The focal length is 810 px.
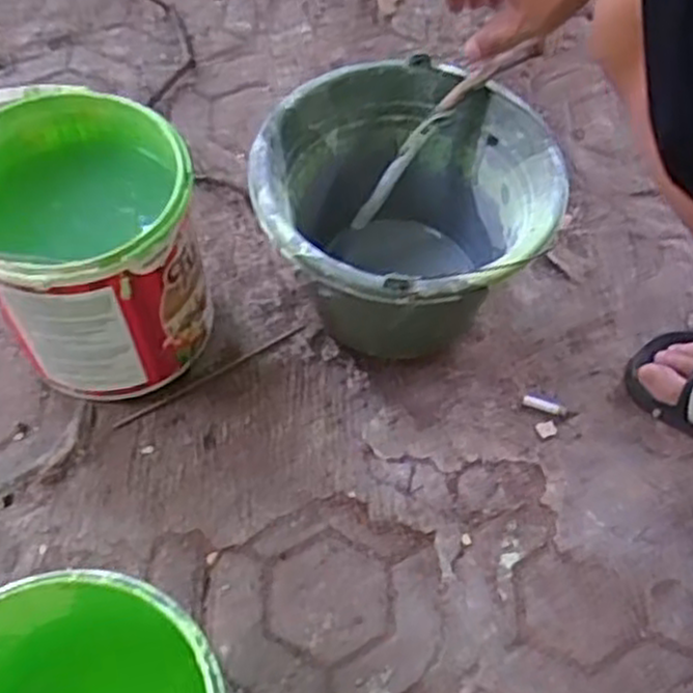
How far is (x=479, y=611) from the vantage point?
2.098 ft

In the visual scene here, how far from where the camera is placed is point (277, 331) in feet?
2.54

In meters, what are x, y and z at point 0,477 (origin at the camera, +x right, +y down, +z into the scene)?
(-0.296, 0.113, 0.699)

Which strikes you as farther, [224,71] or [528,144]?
[224,71]

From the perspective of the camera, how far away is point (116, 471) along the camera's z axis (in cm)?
70.0

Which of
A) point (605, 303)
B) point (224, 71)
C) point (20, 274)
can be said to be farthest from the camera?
point (224, 71)

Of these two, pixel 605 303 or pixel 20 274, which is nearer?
pixel 20 274

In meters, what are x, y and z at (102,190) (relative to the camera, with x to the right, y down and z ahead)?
(-0.215, -0.137, 0.729)

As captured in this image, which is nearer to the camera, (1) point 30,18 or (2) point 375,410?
(2) point 375,410

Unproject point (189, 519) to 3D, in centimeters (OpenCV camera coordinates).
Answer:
(-13.2, 14.5, 67.9)

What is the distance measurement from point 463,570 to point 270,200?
334 mm

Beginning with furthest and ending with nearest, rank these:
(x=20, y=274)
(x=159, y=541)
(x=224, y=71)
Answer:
1. (x=224, y=71)
2. (x=159, y=541)
3. (x=20, y=274)

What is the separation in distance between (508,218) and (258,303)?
250mm

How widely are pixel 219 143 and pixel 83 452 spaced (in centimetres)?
37.2

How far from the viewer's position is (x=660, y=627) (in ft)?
2.06

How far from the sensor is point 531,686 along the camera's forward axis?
0.61 metres

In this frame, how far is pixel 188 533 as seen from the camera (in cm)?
67.2

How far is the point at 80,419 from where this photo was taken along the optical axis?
2.358ft

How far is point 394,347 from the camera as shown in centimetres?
71.6

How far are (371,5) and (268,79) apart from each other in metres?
0.17

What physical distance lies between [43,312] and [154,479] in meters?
0.17

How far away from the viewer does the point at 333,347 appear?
2.503 ft

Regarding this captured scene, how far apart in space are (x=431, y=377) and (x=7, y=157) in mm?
403
